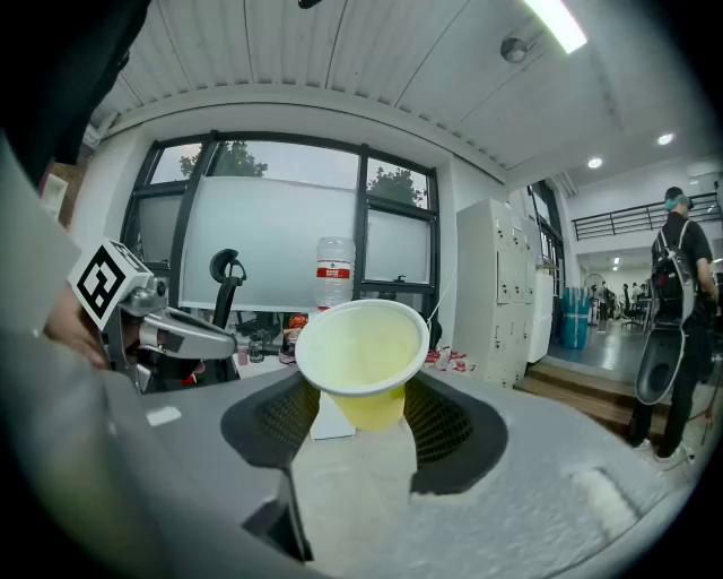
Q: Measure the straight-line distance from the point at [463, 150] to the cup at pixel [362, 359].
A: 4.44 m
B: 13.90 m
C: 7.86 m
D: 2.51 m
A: D: 2.51 m
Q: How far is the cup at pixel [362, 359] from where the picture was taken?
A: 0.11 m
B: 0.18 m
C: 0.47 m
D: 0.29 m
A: A: 0.11 m
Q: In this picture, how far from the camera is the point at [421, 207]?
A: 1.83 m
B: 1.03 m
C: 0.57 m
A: A: 1.83 m
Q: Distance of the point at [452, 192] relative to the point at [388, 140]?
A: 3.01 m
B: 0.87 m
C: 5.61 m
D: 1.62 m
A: B: 0.87 m
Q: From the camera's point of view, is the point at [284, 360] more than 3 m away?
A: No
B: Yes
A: A: No
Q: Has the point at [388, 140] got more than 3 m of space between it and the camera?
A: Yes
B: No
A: B: No
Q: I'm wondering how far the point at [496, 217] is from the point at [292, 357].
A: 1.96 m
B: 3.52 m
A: A: 1.96 m
